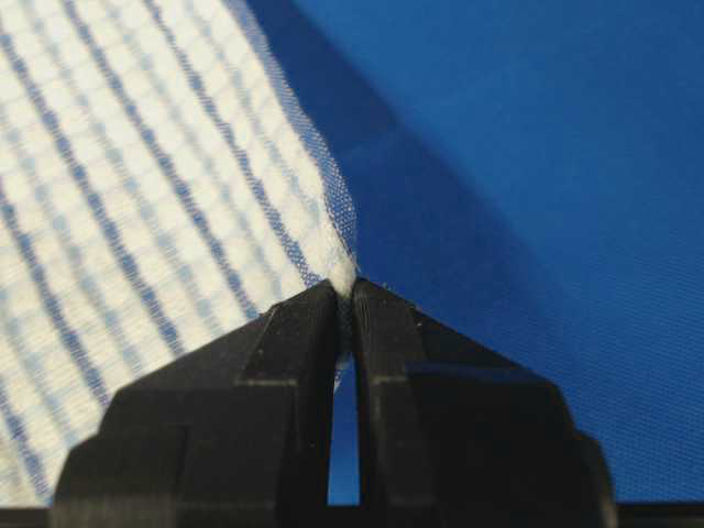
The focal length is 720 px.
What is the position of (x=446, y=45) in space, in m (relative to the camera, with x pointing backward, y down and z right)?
(-0.249, -0.080, 0.034)

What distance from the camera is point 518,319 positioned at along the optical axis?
21.5cm

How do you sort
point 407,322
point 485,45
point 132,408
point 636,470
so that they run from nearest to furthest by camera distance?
point 132,408 < point 407,322 < point 636,470 < point 485,45

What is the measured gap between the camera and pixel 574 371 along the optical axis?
0.685ft

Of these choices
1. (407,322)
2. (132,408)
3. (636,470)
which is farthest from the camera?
(636,470)

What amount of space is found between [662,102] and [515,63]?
50 mm

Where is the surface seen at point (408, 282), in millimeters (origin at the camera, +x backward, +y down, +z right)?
(-221, 2, 19)

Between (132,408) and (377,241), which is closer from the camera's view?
(132,408)

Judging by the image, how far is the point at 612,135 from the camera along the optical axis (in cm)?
23.4

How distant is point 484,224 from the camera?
226 mm

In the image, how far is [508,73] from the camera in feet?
0.802

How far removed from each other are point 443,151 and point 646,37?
0.082 m

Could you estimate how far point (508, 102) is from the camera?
241 millimetres

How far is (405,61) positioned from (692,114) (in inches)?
3.81

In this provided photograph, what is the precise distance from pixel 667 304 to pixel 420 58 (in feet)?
0.376

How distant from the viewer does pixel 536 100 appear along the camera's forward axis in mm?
240

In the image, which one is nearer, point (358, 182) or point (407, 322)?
point (407, 322)

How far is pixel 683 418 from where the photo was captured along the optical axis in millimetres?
202

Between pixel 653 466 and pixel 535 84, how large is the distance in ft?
0.419

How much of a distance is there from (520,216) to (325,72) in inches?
3.33

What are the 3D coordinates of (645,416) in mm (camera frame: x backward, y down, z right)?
(-203, 40, 85)

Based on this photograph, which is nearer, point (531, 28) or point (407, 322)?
point (407, 322)

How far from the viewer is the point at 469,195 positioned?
0.756 ft
